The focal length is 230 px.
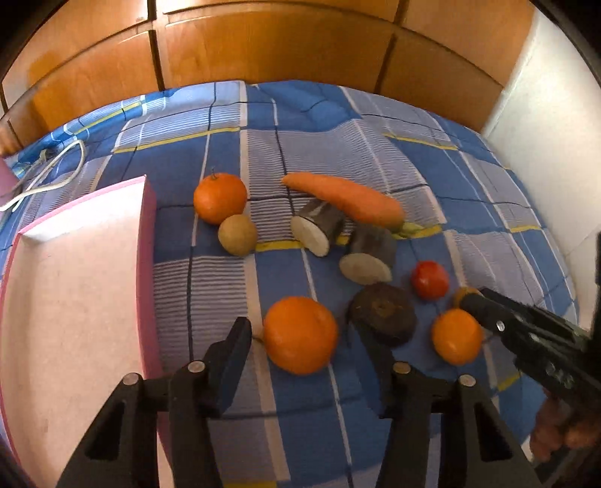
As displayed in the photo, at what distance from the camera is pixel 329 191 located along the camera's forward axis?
17.2cm

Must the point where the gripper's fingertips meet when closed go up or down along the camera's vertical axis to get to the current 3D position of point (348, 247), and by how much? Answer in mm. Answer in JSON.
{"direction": "up", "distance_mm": 43}

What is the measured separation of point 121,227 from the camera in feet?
0.475

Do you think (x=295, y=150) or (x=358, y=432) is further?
(x=295, y=150)

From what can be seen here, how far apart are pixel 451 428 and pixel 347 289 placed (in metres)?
0.110

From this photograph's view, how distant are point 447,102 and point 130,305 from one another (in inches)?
25.08

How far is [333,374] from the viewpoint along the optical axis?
0.119 meters

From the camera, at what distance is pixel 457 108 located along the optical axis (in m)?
0.359

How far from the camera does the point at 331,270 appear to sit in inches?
6.11

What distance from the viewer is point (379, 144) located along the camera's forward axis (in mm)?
212

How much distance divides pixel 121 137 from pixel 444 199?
1.308ft

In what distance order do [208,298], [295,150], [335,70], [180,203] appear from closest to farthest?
[208,298], [180,203], [295,150], [335,70]

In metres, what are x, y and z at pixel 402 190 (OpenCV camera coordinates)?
(0.098, -0.067, 0.194)

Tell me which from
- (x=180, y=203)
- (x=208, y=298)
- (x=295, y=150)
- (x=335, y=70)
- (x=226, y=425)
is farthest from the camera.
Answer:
(x=335, y=70)

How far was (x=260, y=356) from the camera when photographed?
121 millimetres

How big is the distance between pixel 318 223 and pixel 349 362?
3.35 inches

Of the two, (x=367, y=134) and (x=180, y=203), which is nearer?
(x=180, y=203)

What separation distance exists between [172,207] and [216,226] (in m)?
0.048

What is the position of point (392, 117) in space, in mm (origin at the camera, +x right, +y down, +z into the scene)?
(142, -217, 277)

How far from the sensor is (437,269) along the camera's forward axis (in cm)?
14.0

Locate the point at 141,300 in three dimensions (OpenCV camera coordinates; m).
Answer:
(-0.084, 0.021, 0.102)

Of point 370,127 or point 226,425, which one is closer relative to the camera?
point 226,425

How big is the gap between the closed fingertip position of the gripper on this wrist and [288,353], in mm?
31

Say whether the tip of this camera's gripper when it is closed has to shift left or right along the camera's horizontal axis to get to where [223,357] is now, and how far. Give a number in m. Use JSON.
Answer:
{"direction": "left", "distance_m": 0.028}

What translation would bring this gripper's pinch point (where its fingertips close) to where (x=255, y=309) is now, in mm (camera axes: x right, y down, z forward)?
(-25, -6, 5)

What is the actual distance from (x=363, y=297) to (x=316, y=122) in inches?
8.71

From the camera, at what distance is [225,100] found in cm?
23.2
